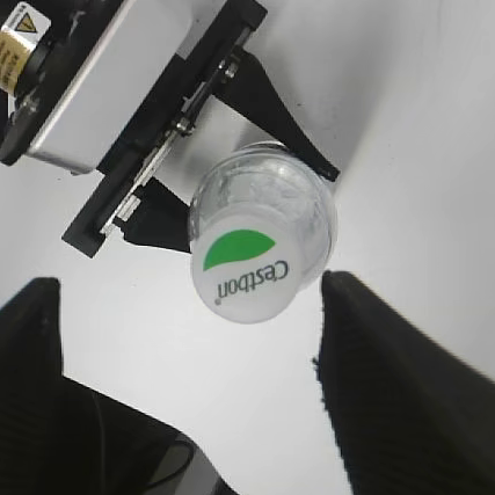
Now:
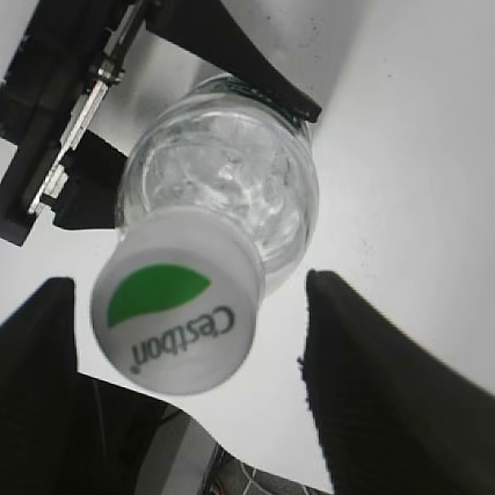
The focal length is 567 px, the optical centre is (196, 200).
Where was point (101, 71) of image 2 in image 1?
[179, 125]
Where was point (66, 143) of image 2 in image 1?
[138, 180]
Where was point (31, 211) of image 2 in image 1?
[102, 232]
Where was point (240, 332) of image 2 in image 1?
[290, 282]
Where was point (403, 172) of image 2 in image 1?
[402, 237]
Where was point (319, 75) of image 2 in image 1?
[337, 152]
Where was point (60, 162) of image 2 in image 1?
[133, 193]
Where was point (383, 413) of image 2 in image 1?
on the gripper
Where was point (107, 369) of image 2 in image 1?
[129, 395]
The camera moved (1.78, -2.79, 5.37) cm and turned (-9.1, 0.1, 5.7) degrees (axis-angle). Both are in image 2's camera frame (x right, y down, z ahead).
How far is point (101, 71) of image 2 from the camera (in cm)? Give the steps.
Same point in image 1: (179, 125)
Lens distortion: small
Without the rotation = (179, 125) rotated by (9.1, -0.1, -5.7) degrees = (165, 33)
Disparity in x = 165 - 101 = 64 px
Pixels from centre = 165 - 196 = -31 px
Depth = (focal length * move right - pixels from centre * move ahead) / disparity = (567 * 1.78 - (-31) * 5.37) / 64 = (1009.26 - (-166.47)) / 64 = 1175.73 / 64 = 18.4 cm
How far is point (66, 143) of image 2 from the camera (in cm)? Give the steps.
Same point in image 1: (138, 180)
Lens distortion: small
Without the rotation = (138, 180) rotated by (9.1, -0.1, -5.7) degrees = (130, 95)
Disparity in x = 130 - 66 = 64 px
Pixels from centre = 130 - 196 = -66 px
Depth = (focal length * move right - pixels from centre * move ahead) / disparity = (567 * 1.78 - (-66) * 5.37) / 64 = (1009.26 - (-354.42)) / 64 = 1363.68 / 64 = 21.3 cm
